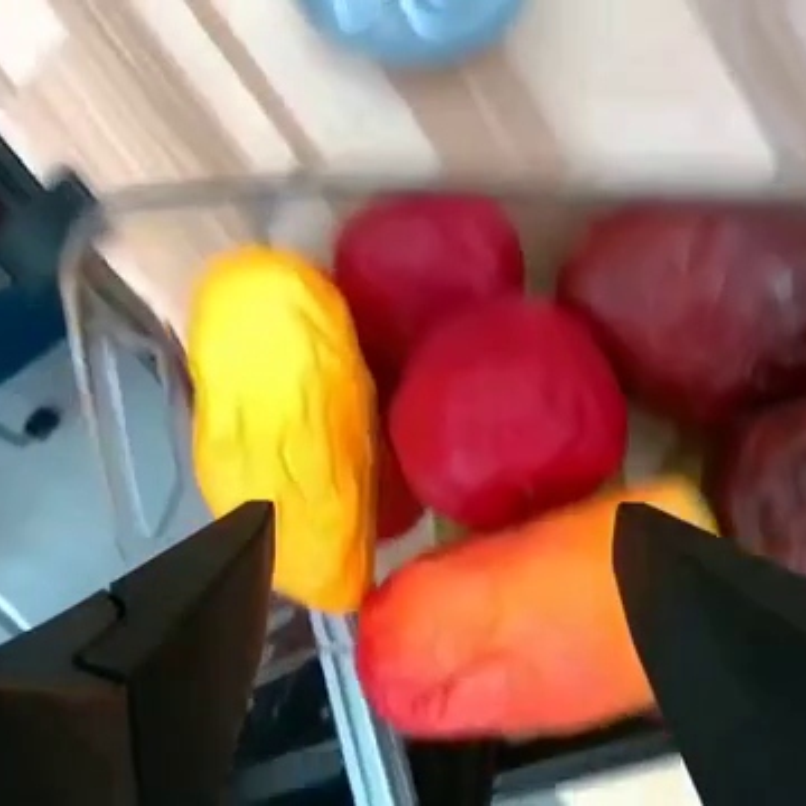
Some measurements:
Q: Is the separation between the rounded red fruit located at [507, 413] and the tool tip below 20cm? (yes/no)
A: yes
